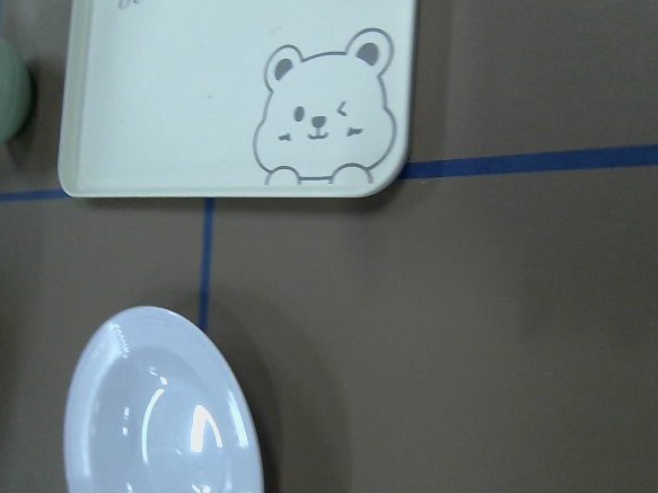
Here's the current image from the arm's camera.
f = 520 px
viewer distance to the point at (450, 196): 299 mm.
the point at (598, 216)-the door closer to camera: Not found.
the round plate depth: 393 mm.
